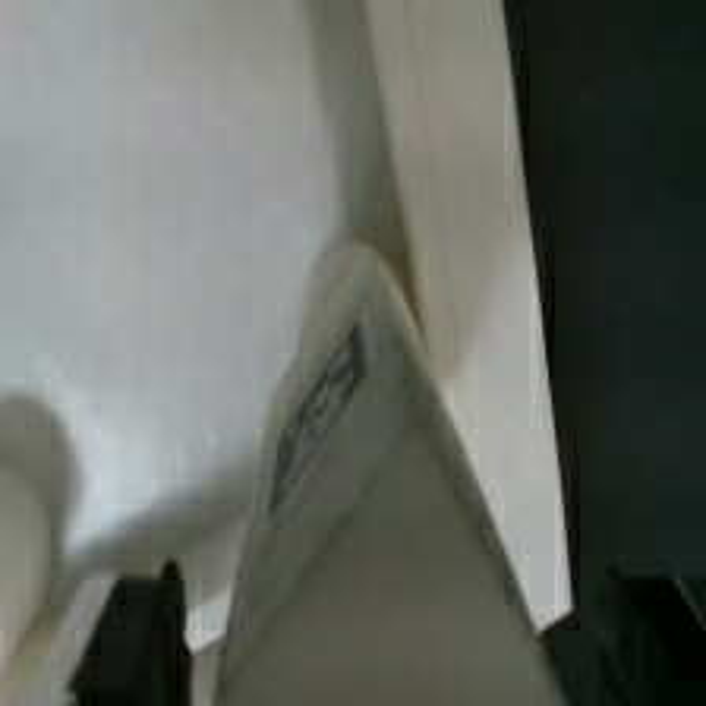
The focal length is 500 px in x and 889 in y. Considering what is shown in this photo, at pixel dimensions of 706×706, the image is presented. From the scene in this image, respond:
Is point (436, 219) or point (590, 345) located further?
point (590, 345)

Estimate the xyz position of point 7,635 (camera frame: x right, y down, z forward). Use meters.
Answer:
(-0.086, 0.040, 0.122)

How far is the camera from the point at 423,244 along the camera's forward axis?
0.387 ft

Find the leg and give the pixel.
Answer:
(364, 474)

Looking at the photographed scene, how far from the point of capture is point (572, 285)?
0.497ft

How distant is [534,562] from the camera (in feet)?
0.444

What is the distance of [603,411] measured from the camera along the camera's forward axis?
0.159 meters

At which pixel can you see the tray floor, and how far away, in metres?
(159, 222), 0.138 metres

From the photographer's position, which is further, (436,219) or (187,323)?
(187,323)

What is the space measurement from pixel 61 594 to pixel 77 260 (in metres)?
0.055

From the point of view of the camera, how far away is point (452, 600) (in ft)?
0.198

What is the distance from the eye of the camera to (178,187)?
0.450ft

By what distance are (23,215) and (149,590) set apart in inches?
3.65

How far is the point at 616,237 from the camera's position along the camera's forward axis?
0.150 meters

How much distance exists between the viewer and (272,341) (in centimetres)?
14.6

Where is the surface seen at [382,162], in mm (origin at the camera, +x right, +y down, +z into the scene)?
(7, -29, 140)

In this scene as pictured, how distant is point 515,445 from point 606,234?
0.171ft

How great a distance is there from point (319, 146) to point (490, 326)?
0.054m

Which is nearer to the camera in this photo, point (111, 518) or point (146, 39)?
point (146, 39)
